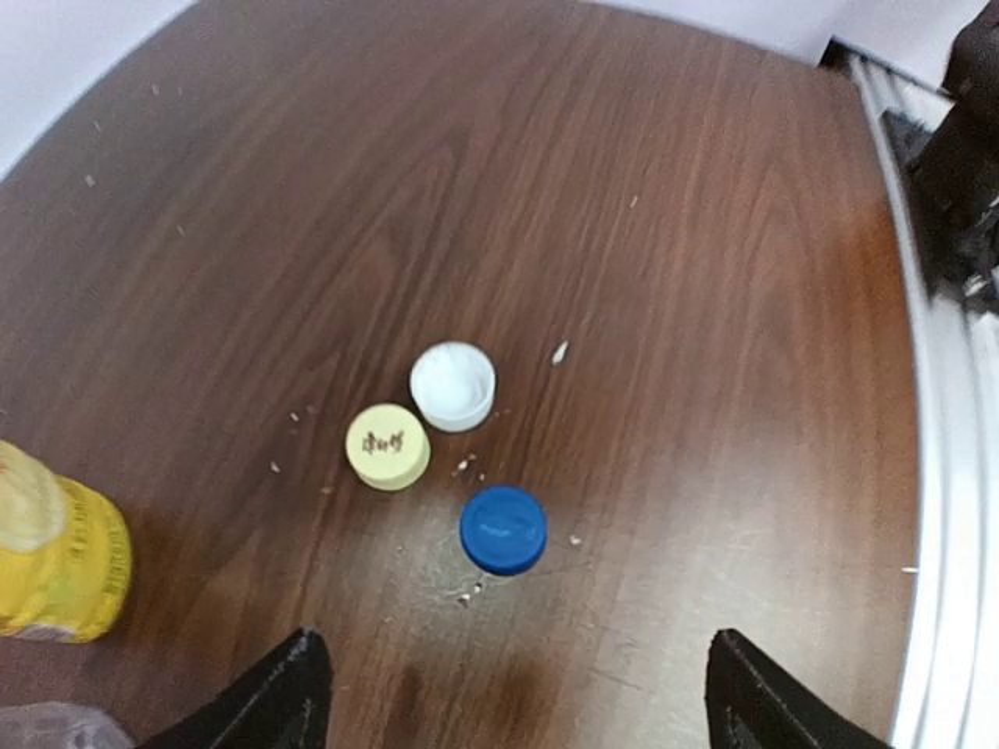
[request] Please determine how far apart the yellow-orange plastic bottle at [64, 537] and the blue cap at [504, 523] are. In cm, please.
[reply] approx. 15.8cm
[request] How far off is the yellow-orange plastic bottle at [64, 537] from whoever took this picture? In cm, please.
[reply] approx. 13.1cm
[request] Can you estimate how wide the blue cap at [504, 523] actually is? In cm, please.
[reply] approx. 2.9cm
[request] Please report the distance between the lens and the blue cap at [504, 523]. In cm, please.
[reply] approx. 17.4cm
